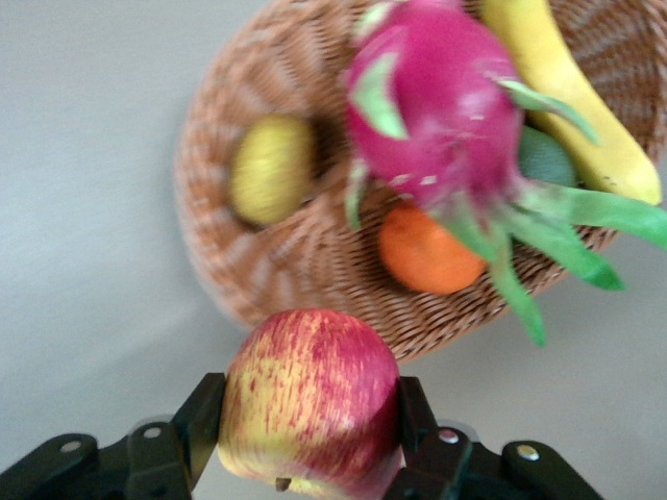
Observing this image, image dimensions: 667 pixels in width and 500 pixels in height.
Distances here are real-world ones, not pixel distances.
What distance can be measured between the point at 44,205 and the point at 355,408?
26.7 cm

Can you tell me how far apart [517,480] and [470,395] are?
30.7cm

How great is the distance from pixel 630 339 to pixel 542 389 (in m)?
0.10

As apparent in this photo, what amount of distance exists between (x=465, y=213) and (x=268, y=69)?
0.14 metres

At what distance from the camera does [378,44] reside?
0.21m

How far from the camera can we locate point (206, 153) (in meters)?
0.23

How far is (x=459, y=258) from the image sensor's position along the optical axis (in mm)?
257

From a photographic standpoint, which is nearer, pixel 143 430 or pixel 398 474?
pixel 398 474

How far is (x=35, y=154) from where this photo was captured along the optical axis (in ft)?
0.88

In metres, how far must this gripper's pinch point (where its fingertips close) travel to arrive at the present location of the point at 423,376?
0.23

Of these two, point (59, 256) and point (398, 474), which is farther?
point (59, 256)

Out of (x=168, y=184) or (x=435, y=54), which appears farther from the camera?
(x=168, y=184)

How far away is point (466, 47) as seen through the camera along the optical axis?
201 millimetres

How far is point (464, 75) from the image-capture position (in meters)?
0.20

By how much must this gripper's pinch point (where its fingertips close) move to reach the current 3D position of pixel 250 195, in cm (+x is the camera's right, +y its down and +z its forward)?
(-4.0, -9.7, 7.1)

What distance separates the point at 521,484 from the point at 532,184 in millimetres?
178

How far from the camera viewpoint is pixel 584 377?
1.332ft

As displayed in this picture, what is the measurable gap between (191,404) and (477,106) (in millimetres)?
182

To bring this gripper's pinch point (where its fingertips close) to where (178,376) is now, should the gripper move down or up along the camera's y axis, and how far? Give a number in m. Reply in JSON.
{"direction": "down", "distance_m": 0.036}

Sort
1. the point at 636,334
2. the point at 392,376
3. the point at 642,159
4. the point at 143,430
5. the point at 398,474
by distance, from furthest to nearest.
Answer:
the point at 636,334, the point at 642,159, the point at 392,376, the point at 143,430, the point at 398,474

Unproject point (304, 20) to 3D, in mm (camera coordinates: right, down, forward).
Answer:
(-18, -133, 228)

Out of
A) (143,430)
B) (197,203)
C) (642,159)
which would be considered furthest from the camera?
(642,159)

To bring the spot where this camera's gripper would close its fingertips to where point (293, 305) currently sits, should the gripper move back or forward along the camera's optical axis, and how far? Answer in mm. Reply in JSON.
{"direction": "forward", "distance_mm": 117}

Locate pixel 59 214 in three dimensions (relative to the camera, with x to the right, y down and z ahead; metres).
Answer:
(-0.192, -0.028, 0.278)

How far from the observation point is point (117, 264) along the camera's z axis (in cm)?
29.3

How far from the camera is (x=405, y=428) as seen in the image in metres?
0.13

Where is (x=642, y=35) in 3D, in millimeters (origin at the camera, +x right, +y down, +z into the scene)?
(206, -148, 271)
